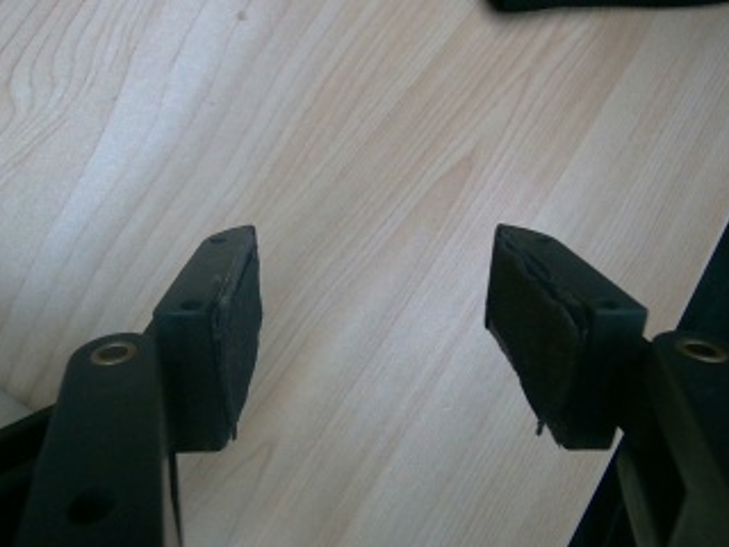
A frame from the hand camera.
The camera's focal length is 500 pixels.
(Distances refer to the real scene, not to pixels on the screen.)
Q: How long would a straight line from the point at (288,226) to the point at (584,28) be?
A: approx. 6.8 inches
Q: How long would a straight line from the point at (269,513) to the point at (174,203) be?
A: approx. 4.8 inches
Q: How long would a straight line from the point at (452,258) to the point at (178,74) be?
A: approx. 5.3 inches
